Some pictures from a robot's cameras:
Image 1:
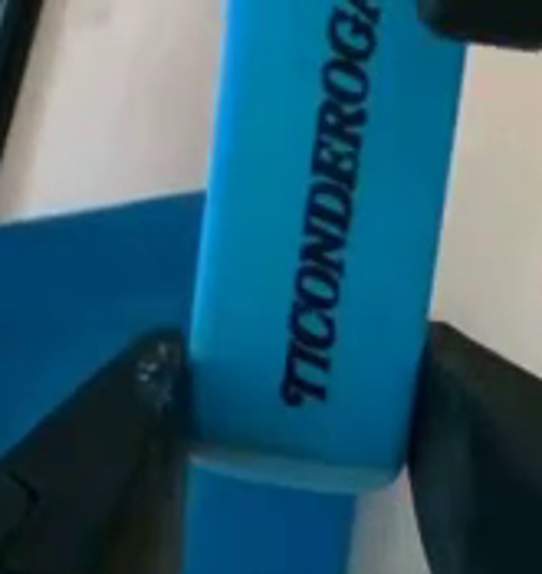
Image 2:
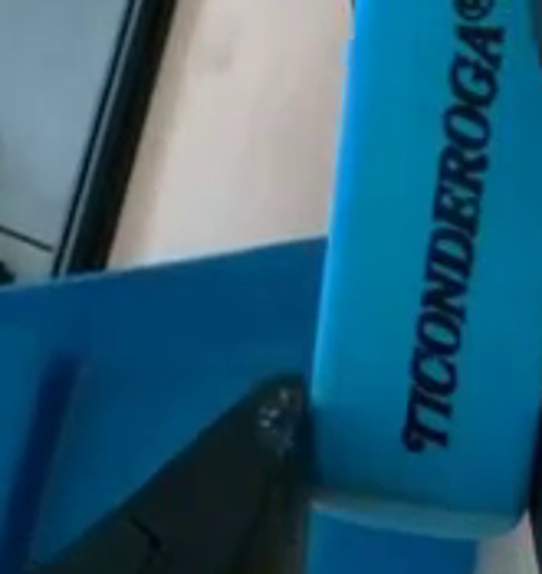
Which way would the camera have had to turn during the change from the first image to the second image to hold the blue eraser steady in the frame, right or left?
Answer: right
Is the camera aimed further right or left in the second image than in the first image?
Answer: left
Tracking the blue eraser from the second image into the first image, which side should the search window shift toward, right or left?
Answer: left
